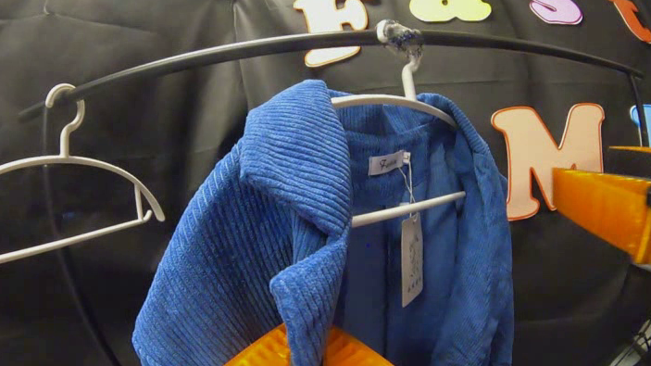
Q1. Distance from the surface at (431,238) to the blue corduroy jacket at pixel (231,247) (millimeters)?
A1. roughly 202 millimetres

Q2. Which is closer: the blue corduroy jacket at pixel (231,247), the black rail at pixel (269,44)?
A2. the blue corduroy jacket

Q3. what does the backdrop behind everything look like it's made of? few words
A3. Black fabric or sheeting

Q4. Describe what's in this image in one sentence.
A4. A blue ribbed jacket with a paper tag hangs on a white hanger from a black rail, with an empty white hanger to its left, colorful letters on a black backdrop, and orange gripper fingers at the edges.

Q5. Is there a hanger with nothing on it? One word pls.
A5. Yes

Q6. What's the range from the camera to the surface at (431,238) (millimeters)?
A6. roughly 264 millimetres

